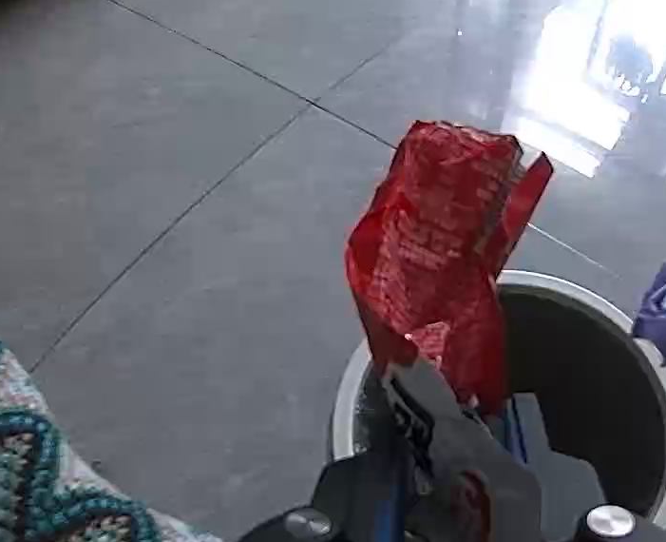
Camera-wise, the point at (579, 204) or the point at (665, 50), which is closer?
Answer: the point at (579, 204)
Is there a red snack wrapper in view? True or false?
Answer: true
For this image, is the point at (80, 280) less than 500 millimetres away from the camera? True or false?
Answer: false
